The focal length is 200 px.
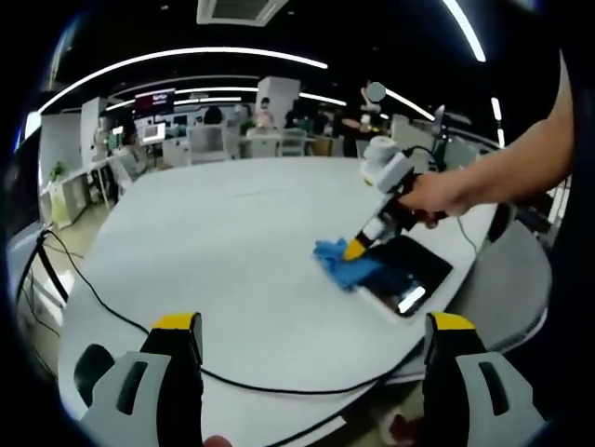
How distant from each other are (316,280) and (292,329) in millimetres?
98

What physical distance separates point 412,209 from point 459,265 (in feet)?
0.900

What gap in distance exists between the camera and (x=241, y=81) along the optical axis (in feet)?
8.377

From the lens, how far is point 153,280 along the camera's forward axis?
0.247 meters

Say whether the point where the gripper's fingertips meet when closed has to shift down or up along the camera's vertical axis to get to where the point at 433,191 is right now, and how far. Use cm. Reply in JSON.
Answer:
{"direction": "up", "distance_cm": 9.8}

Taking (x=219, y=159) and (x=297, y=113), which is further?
(x=297, y=113)

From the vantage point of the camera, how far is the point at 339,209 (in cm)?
56.4

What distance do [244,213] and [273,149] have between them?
9.156 ft

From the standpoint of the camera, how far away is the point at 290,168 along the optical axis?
979 mm

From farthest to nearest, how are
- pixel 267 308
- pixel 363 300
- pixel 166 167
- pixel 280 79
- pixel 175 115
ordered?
pixel 280 79 > pixel 166 167 > pixel 175 115 > pixel 363 300 > pixel 267 308

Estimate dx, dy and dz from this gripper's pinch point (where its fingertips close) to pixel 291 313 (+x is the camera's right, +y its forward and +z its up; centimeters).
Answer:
(-1.8, 12.1, -6.3)

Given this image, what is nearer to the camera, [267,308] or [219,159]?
[267,308]

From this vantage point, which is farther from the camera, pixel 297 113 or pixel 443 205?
pixel 297 113

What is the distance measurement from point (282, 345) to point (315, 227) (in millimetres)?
294

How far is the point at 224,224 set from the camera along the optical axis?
1.402ft

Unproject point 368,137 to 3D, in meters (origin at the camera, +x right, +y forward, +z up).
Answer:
(0.576, 1.651, 0.845)

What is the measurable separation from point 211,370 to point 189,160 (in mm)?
2162

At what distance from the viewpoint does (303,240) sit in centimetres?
40.3

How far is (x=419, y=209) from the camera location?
0.243 metres

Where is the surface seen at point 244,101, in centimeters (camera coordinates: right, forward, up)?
(-108.3, 275.5, 216.7)

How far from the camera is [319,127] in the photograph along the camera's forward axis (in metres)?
3.459

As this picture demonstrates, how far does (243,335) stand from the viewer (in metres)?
0.205

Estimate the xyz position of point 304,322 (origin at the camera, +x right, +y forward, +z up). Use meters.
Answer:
(-0.004, 0.234, -0.122)

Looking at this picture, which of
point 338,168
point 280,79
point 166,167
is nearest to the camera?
point 338,168

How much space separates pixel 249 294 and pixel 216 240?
16.2 centimetres

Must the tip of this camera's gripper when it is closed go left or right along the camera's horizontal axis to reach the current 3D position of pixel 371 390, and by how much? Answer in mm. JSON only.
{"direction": "right", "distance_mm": 73}

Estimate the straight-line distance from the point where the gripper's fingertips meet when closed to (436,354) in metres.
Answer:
0.088
